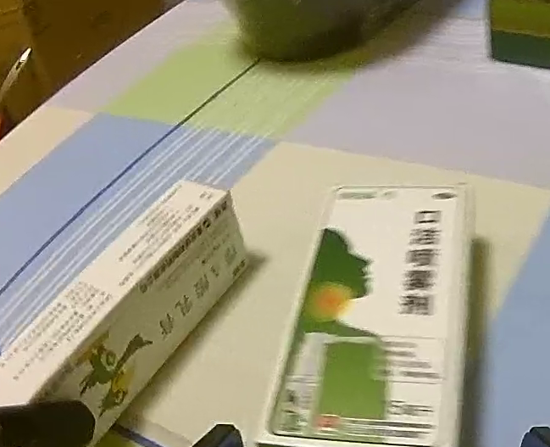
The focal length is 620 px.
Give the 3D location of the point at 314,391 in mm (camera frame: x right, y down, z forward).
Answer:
(11, 48, 177)

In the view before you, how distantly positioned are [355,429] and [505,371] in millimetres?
68

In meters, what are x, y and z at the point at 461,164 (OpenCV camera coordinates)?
(0.088, -0.029, 0.292)

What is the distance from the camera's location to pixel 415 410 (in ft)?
0.54

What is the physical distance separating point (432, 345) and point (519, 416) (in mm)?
43

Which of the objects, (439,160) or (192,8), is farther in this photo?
(192,8)

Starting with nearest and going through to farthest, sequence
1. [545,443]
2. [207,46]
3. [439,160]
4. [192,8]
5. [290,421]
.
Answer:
[545,443] → [290,421] → [439,160] → [207,46] → [192,8]

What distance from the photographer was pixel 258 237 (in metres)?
0.28

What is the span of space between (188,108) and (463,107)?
0.17m

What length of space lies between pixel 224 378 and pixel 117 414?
0.137 feet

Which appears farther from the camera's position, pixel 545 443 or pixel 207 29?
pixel 207 29

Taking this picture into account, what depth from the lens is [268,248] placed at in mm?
276

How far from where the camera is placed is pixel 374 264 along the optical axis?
21.0cm

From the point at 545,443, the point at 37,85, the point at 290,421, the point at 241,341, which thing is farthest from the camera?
the point at 37,85

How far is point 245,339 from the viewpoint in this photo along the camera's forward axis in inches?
9.47

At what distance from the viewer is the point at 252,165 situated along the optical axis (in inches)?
12.90

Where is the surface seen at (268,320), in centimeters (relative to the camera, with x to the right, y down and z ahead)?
(-0.3, 3.7, 24.5)

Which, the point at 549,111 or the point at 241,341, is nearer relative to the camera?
the point at 241,341

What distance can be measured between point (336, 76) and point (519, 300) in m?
0.20

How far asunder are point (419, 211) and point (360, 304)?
4.8 cm

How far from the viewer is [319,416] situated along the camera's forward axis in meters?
0.17

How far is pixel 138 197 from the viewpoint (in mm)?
330

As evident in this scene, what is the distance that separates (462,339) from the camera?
0.18 metres
